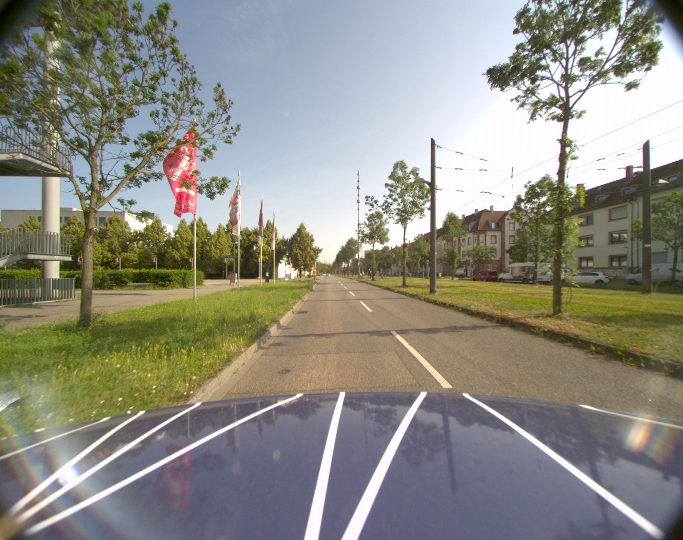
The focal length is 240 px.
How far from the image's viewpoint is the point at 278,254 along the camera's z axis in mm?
49863

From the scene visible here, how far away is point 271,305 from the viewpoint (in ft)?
34.1

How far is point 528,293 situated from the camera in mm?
15312

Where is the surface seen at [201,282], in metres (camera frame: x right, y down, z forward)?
(-13.45, 0.93, 22.81)

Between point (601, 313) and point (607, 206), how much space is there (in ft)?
124

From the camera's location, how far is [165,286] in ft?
61.0

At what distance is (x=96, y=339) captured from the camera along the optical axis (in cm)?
511

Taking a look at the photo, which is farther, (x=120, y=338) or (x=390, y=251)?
(x=390, y=251)

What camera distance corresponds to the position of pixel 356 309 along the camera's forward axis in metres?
10.7

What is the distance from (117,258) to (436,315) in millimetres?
52968

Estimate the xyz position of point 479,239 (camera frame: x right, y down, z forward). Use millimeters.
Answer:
(34340, -8212, 60244)

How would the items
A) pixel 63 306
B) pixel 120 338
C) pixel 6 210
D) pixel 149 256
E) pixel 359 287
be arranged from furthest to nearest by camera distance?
pixel 6 210 → pixel 149 256 → pixel 359 287 → pixel 63 306 → pixel 120 338

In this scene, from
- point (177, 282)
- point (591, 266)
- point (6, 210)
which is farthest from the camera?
point (6, 210)

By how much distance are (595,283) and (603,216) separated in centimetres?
1412

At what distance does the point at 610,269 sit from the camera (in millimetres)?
32116

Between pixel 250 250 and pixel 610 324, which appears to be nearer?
pixel 610 324

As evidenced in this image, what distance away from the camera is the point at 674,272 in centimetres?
2407

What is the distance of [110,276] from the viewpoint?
1802cm

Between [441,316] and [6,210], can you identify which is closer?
[441,316]

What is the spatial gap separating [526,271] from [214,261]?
4704 cm

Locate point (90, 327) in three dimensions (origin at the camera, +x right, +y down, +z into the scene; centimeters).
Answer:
(-596, 130, 566)

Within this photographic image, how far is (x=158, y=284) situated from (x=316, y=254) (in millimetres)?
35076

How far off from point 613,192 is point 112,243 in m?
86.0
